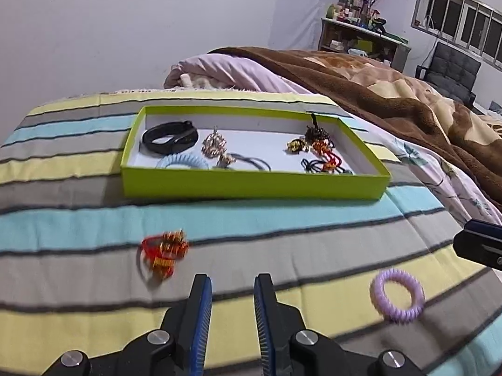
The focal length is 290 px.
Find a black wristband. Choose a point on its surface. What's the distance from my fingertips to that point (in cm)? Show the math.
Where the fingertips would meet: pixel (235, 282), depth ≈ 13.1 cm
Black wristband: pixel (182, 133), depth ≈ 31.8 cm
Forward = object depth - fingertip depth = 31.8 - 13.1 = 18.7 cm
Right of the fingertips ≈ -6.0 cm
Down from the fingertips ≈ -12.0 cm
Straight-line distance = √(forward² + right² + down²) = √(18.7² + (-6.0)² + (-12.0)²) = 23.0 cm
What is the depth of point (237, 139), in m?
0.36
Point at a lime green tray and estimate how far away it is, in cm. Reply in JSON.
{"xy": [255, 133], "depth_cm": 38.5}
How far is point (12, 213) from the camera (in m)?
0.22
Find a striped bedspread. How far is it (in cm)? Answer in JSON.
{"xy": [37, 274], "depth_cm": 17.8}
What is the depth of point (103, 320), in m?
0.16
